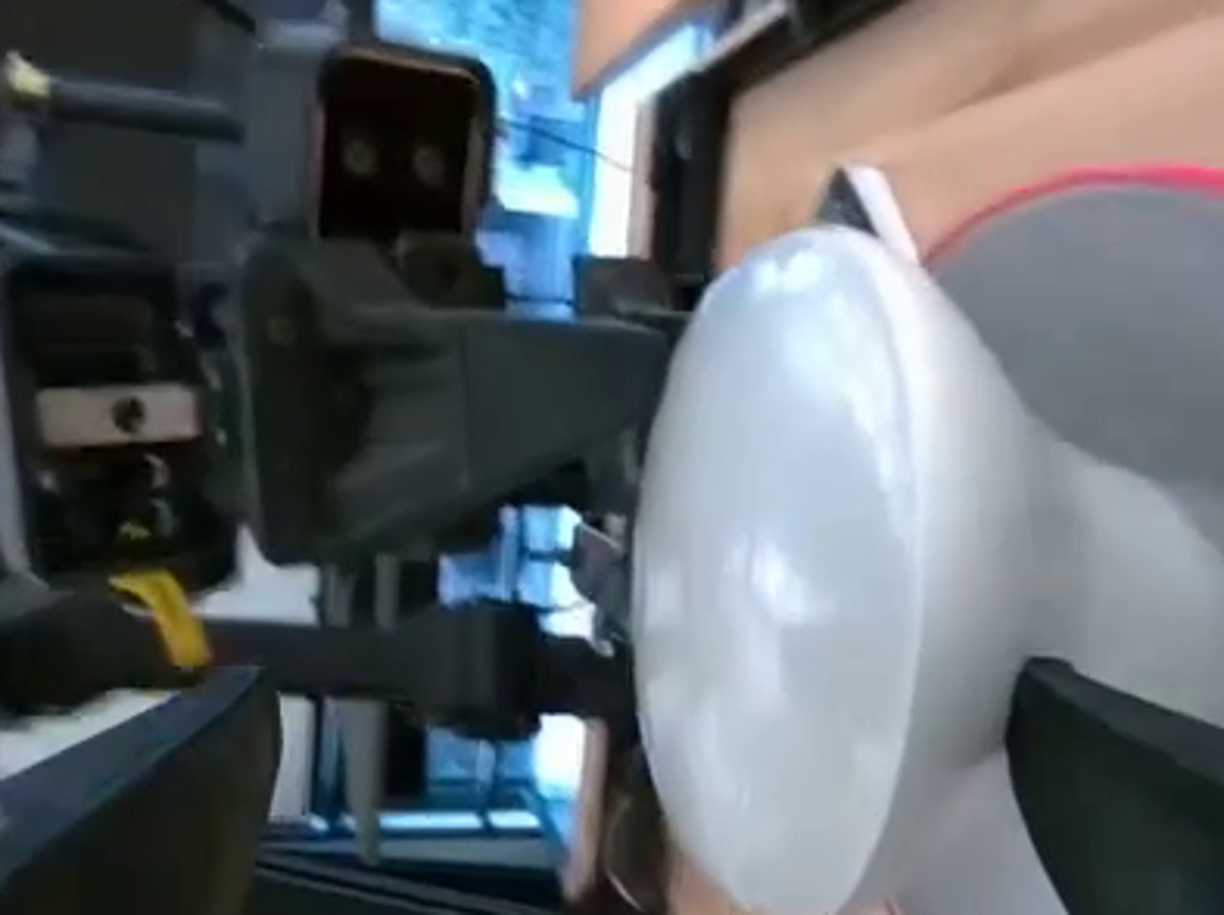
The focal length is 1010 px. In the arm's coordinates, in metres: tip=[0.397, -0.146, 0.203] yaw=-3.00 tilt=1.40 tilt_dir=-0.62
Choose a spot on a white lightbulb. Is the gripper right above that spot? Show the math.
White lightbulb: pixel (811, 561)
Spot straight below the gripper: (775, 712)
Gap right in the picture: about 0.010 m
Gap up in the picture: about 0.014 m
Picture right, in the arm's axes = (cos(yaw), sin(yaw)) = (cos(-3.00), sin(-3.00)) = (-0.990, -0.141)
Picture up, in the arm's axes = (-sin(yaw), cos(yaw)) = (0.141, -0.990)
Move = gap right * picture right + gap up * picture up = 0.010 * (-0.990, -0.141) + 0.014 * (0.141, -0.990) = (-0.008, -0.015) m
New position = tip + move = (0.397, -0.146) + (-0.008, -0.015) = (0.389, -0.161) m
Distance to move = sqrt((-0.008)^2 + (-0.015)^2) = 0.017 m
Lined up (within 0.02 m)? 0.017 < 0.02, so yes
